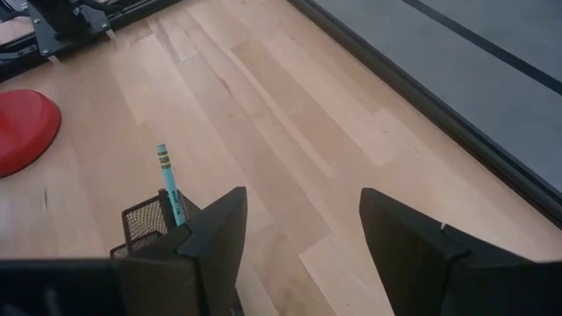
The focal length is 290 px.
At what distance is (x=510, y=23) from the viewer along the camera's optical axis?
165.5 centimetres

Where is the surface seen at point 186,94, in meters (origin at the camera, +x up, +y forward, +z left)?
(0.100, 0.448, 0.147)

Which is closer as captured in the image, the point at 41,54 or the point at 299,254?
the point at 299,254

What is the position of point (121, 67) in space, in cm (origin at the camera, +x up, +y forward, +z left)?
(16.0, 49.9, 27.9)

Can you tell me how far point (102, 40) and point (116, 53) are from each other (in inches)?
2.33

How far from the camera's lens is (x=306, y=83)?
430 millimetres

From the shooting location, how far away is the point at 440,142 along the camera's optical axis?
358 mm

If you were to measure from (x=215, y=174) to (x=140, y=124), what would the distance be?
15.6 centimetres

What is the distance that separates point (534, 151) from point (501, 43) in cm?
70.8

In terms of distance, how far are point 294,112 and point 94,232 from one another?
30.0 cm

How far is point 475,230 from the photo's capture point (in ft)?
0.987

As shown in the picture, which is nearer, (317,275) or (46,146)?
(317,275)

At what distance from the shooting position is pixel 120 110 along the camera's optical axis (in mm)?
448

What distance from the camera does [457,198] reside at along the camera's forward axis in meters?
0.320

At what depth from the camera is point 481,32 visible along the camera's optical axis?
1652 millimetres

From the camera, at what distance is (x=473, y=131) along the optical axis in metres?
0.341

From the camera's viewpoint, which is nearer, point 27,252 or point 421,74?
point 27,252

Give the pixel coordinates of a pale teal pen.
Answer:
(168, 186)
